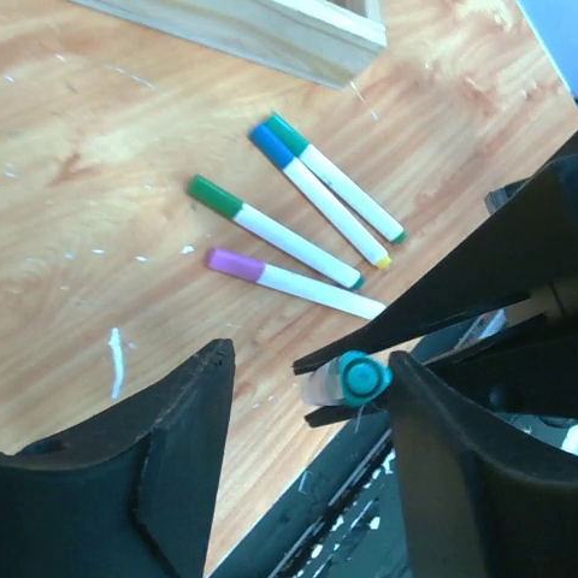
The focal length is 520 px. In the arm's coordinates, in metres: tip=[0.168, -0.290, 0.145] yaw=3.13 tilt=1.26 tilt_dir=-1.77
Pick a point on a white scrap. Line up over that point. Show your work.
White scrap: pixel (113, 340)
Where the gripper would land: (173, 406)
Gap right in the image ≈ -0.032 m
Gap up in the image ≈ 0.029 m
Image right, in the arm's axes = (cos(yaw), sin(yaw)) = (cos(3.13), sin(3.13)) = (-1.000, 0.012)
Image up, in the arm's axes = (-sin(yaw), cos(yaw)) = (-0.012, -1.000)
Move = gap right * image right + gap up * image up = -0.032 * (-1.000, 0.012) + 0.029 * (-0.012, -1.000) = (0.032, -0.029) m
Goal = tip + move = (0.168, -0.290) + (0.032, -0.029) = (0.200, -0.319) m
Distance to move = sqrt(0.032^2 + (-0.029)^2) = 0.043 m
Lined up to begin with (within 0.02 m)? 0.043 >= 0.02, so no
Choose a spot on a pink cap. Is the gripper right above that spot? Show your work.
Pink cap: pixel (226, 261)
Where the gripper would land: (173, 406)
Gap right in the image ≈ 0.019 m
Gap up in the image ≈ 0.078 m
Image right, in the arm's axes = (cos(yaw), sin(yaw)) = (cos(3.13), sin(3.13)) = (-1.000, 0.012)
Image up, in the arm's axes = (-sin(yaw), cos(yaw)) = (-0.012, -1.000)
Move = gap right * image right + gap up * image up = 0.019 * (-1.000, 0.012) + 0.078 * (-0.012, -1.000) = (-0.020, -0.078) m
Goal = tip + move = (0.168, -0.290) + (-0.020, -0.078) = (0.148, -0.368) m
Distance to move = sqrt((-0.020)^2 + (-0.078)^2) = 0.081 m
Lined up (within 0.02 m)? 0.081 >= 0.02, so no
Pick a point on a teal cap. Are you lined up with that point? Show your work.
Teal cap: pixel (365, 376)
Where the gripper would land: (173, 406)
Gap right in the image ≈ -0.005 m (as if seen from straight overhead; perspective puts the point's pixel right of the landing spot)
Gap up in the image ≈ -0.010 m (as if seen from straight overhead; perspective puts the point's pixel above the landing spot)
Image right, in the arm's axes = (cos(yaw), sin(yaw)) = (cos(3.13), sin(3.13)) = (-1.000, 0.012)
Image up, in the arm's axes = (-sin(yaw), cos(yaw)) = (-0.012, -1.000)
Move = gap right * image right + gap up * image up = -0.005 * (-1.000, 0.012) + (-0.010) * (-0.012, -1.000) = (0.005, 0.010) m
Goal = tip + move = (0.168, -0.290) + (0.005, 0.010) = (0.173, -0.280) m
Distance to move = sqrt(0.005^2 + 0.010^2) = 0.011 m
Lined up (within 0.02 m)? 0.011 < 0.02, so yes
